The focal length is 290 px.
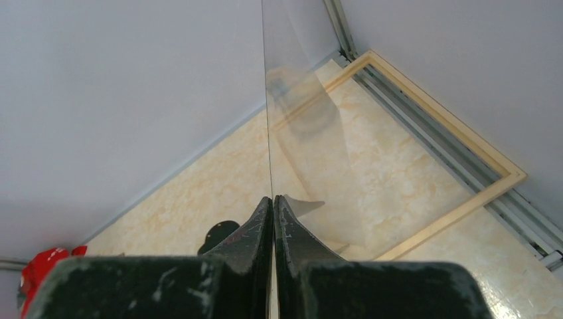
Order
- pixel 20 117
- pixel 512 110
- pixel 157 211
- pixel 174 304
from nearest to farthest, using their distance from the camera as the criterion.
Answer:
pixel 174 304
pixel 512 110
pixel 20 117
pixel 157 211

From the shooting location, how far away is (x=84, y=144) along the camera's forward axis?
0.721 m

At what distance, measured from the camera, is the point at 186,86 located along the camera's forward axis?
28.40 inches

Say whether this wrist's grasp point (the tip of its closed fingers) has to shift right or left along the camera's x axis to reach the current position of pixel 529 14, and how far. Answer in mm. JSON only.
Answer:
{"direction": "right", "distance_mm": 250}

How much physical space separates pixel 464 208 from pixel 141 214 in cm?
82.6

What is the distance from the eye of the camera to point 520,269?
0.421 metres

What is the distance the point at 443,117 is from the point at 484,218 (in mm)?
201

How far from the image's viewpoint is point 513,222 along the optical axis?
0.464 m

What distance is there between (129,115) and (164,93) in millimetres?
107

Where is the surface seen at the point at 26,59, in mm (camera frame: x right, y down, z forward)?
(-494, -197, 550)

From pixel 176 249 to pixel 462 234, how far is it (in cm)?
64.2

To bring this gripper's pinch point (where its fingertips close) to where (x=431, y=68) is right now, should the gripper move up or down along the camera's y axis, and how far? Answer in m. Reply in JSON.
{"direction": "up", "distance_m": 0.187}

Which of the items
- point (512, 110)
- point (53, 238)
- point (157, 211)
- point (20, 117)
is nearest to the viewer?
point (512, 110)

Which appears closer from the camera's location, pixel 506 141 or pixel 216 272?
pixel 216 272

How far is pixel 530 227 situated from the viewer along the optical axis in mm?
455

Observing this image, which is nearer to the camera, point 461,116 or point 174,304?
point 174,304

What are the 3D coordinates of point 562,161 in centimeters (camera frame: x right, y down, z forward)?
(36.5, 0.0, 36.9)

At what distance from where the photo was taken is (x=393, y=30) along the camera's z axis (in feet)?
1.799

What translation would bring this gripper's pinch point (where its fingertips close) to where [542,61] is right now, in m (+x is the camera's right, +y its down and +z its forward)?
(0.283, -0.127, 0.155)

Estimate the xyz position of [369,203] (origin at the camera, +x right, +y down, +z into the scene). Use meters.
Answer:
(0.174, 0.083, 0.567)

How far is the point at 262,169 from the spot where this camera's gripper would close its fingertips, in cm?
58.0

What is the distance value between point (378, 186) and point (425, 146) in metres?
0.124

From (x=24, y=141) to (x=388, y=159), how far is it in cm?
81.8

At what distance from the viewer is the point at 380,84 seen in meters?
0.682

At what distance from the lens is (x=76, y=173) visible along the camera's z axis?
0.770 meters

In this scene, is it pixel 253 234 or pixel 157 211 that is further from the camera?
pixel 157 211

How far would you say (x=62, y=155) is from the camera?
71.5cm
